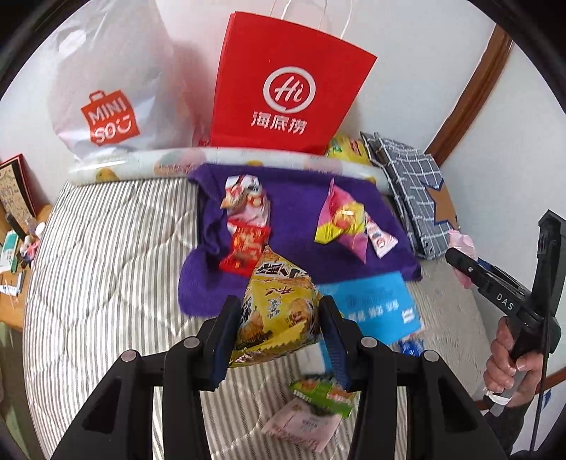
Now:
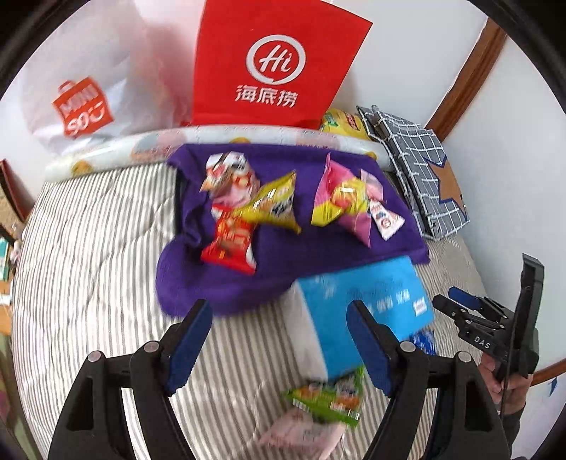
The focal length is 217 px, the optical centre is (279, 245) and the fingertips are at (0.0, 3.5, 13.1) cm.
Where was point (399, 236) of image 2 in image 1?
[392, 255]
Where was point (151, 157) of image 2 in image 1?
[173, 172]
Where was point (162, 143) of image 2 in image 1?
[184, 161]
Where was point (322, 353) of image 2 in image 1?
[320, 350]
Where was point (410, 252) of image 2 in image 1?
[403, 269]
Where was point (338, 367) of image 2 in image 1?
[328, 362]
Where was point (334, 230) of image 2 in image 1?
[335, 247]
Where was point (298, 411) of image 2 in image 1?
[298, 402]
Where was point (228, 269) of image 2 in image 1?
[242, 276]
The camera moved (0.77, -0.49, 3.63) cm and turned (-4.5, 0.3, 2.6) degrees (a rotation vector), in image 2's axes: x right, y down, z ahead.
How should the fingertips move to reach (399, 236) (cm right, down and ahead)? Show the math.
In image 1: (392, 255)
Lens distortion: too large to triangulate
Estimated depth: about 29.7 cm
Right of the camera: about 18.3 cm
Down from the camera: about -1.3 cm
From the fingertips = (right, down, depth) - fingertips = (18.3, -1.3, 29.7) - (0.0, 3.5, 13.1) = (18.3, -4.8, 16.6) cm
Between the fingers? no
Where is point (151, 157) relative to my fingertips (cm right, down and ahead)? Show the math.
In image 1: (173, 172)
Lens distortion: too large to triangulate
Estimated depth: about 24.9 cm
Right of the camera: about -18.0 cm
Down from the camera: about -12.3 cm
From the fingertips = (right, down, depth) - fingertips = (-18.0, -12.3, 24.9) - (0.0, 3.5, 13.1) = (-18.0, -15.8, 11.8) cm
Between the fingers? no
